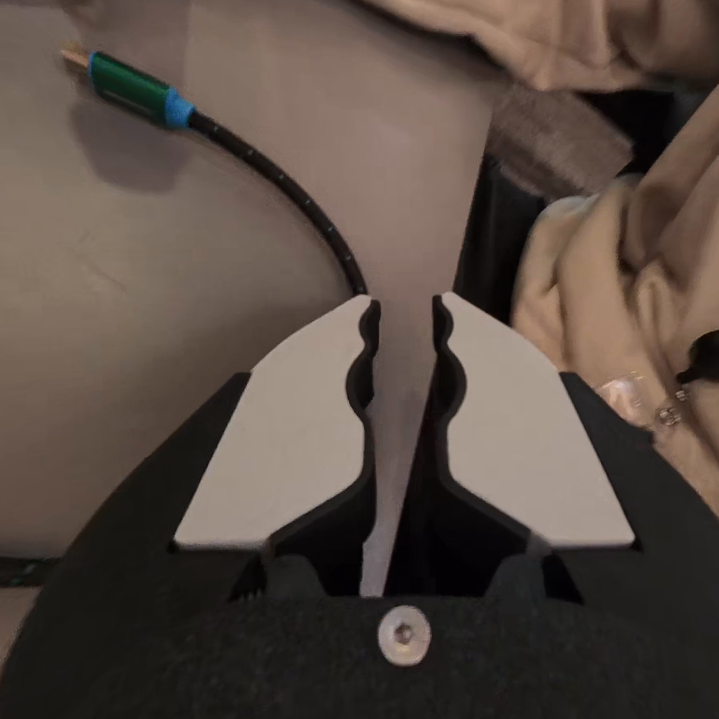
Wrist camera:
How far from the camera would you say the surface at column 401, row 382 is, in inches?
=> 7.5 in.
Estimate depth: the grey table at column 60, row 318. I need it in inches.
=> 6.0 in.
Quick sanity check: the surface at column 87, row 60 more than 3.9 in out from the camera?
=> Yes.
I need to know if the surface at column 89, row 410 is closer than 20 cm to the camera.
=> Yes.
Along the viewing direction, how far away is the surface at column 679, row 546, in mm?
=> 58 mm.
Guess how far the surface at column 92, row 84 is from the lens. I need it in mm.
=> 173 mm.
